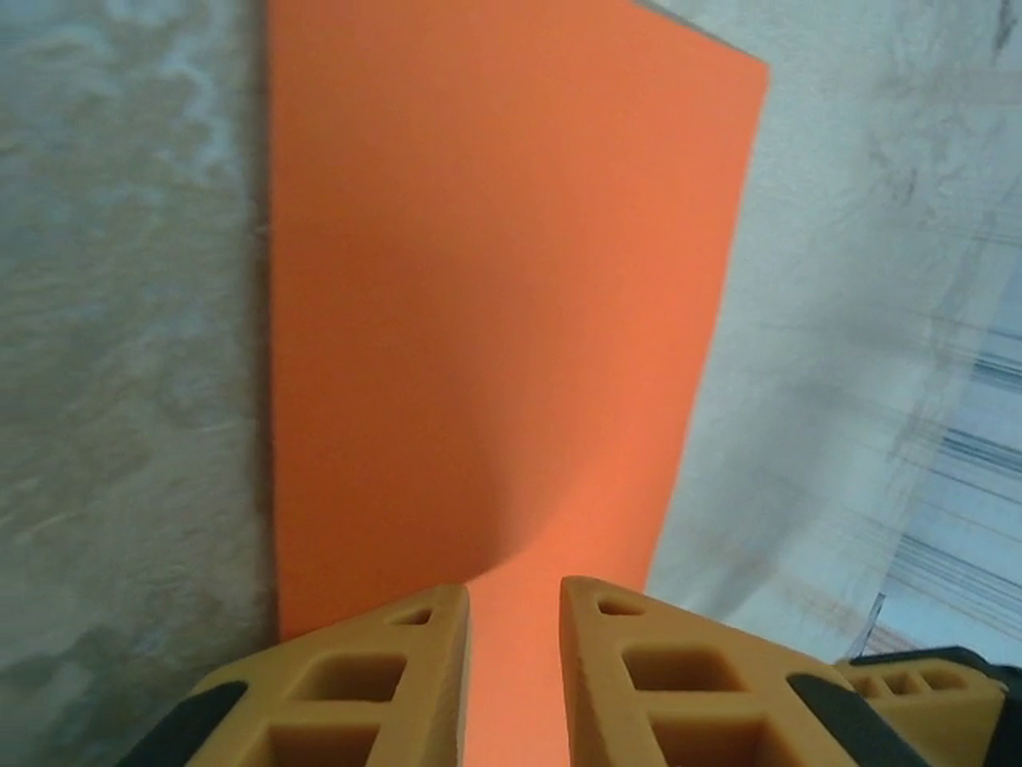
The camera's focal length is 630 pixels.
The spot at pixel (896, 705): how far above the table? 5.4 centimeters
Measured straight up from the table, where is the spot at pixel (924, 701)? 6.0 centimeters
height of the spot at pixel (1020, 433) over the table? 4.3 centimeters
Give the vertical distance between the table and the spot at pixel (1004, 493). 5.0 centimeters
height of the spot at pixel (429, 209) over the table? 0.0 centimeters
